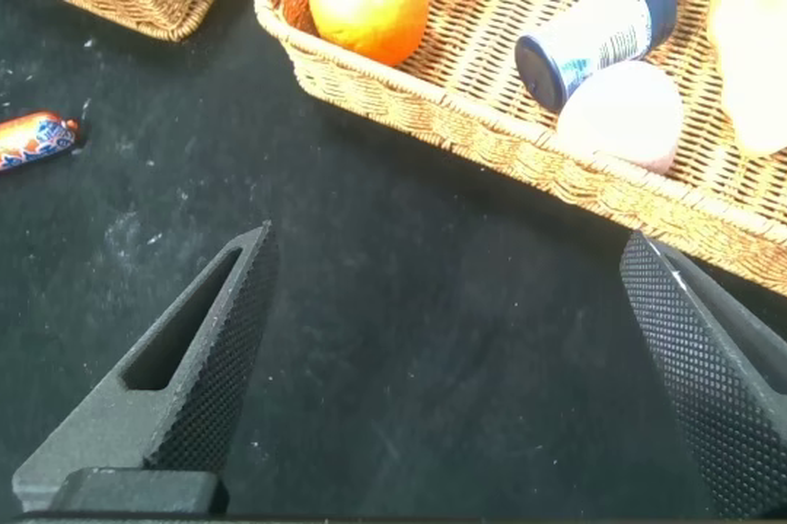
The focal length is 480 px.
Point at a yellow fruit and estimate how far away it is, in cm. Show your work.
Position in the image: (375, 28)
Edge pixels: (319, 32), (423, 32)
Span in pixels = 423 - 319 = 104 px
Actual span: about 6.2 cm
Distance = focal length * actual span / span in pixels = 480 * 6.2 / 104 = 28.6 cm
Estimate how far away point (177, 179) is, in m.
0.34
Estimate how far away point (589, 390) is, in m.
0.27
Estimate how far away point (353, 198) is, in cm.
31.6
